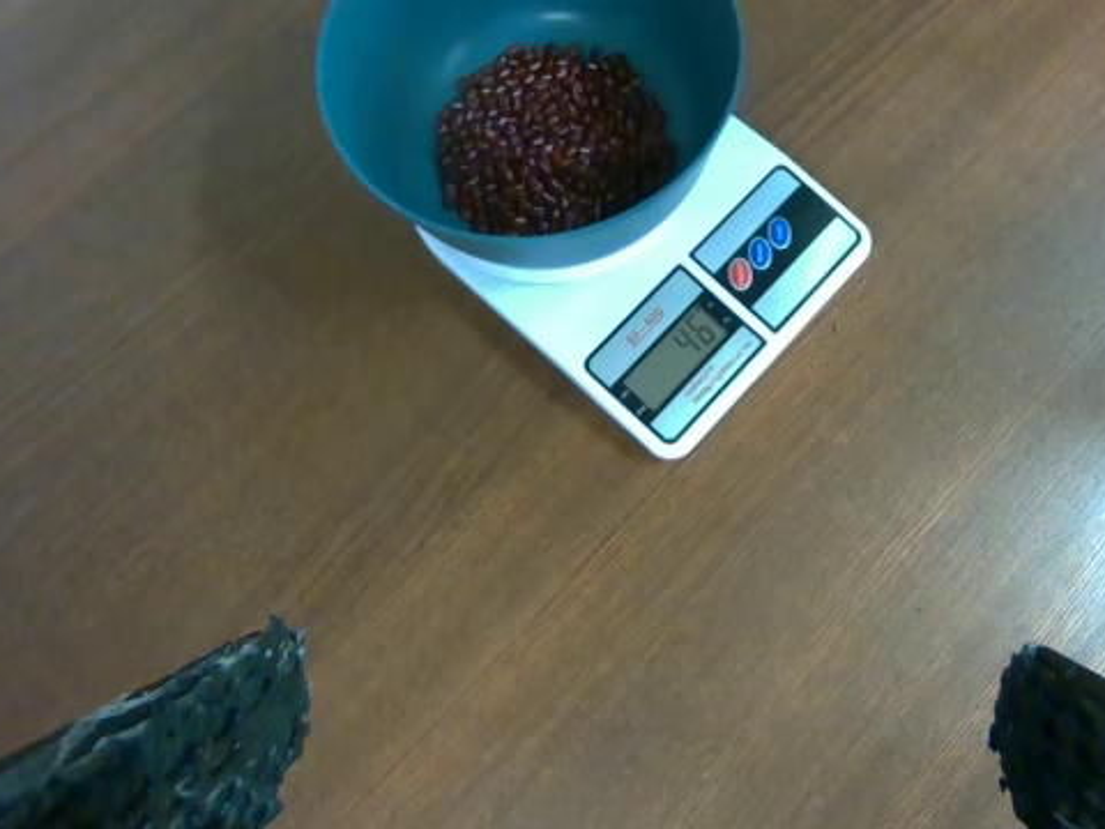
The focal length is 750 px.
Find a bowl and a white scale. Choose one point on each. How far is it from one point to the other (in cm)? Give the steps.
Bowl: pixel (399, 44), depth ≈ 33.1 cm
White scale: pixel (666, 321), depth ≈ 35.0 cm
Offset in the image plane ≈ 17.0 cm
Depth offset = 35.0 - 33.1 = 1.9 cm
Straight-line distance = √(offset in the image plane² + depth offset²) = √(17.0² + 1.9²) = 17.1 cm
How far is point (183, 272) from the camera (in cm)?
38.4
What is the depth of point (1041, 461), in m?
0.351
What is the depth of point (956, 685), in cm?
32.7
